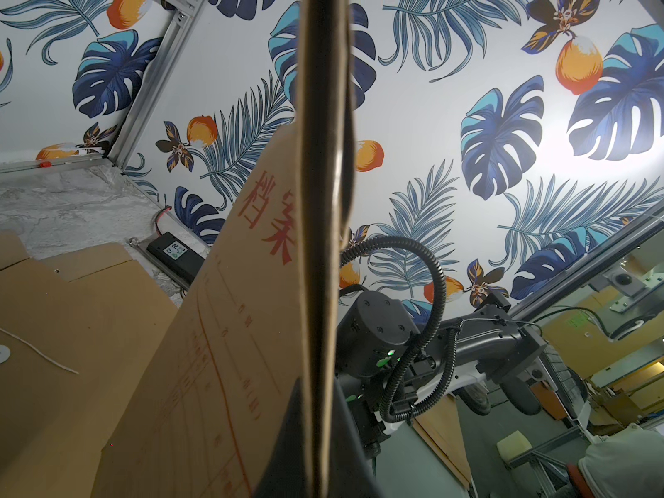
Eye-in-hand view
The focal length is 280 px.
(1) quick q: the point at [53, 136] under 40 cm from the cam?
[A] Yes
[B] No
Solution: [B] No
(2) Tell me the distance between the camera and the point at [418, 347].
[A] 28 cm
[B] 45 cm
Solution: [A] 28 cm
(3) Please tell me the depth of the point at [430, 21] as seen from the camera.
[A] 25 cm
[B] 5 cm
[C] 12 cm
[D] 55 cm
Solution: [D] 55 cm
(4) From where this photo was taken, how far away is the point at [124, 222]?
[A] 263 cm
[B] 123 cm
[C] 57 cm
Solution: [C] 57 cm
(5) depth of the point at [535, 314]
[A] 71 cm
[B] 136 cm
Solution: [A] 71 cm
